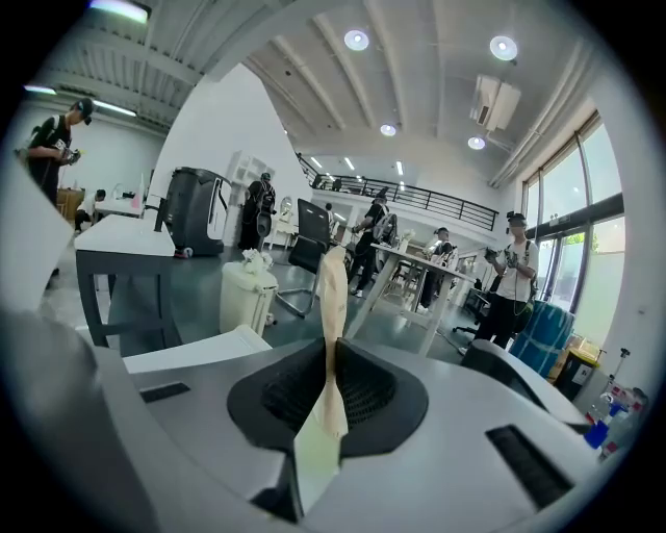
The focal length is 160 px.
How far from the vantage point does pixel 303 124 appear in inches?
233.04

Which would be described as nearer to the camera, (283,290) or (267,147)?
(283,290)

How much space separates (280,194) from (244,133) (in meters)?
1.78

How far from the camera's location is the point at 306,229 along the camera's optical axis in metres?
1.44

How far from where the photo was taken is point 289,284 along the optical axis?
189.8 cm

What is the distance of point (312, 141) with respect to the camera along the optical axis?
6737mm

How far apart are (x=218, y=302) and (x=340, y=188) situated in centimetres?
752.9

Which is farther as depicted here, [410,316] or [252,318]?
[410,316]

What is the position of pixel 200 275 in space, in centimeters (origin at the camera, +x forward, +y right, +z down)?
(129.9, -133.8, 11.7)

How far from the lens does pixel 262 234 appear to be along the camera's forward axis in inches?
113.30

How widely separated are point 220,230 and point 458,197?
7.05 m

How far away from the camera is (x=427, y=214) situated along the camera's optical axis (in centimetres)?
512.8

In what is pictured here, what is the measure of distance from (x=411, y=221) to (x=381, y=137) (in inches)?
150.64

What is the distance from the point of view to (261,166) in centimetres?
298.9

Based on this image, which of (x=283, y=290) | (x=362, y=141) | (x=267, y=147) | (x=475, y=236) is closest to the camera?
(x=283, y=290)

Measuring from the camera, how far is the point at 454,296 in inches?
204.94

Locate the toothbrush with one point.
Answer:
[333,292]

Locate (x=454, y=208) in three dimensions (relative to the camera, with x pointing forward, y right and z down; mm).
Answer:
(4716, 4396, -2005)
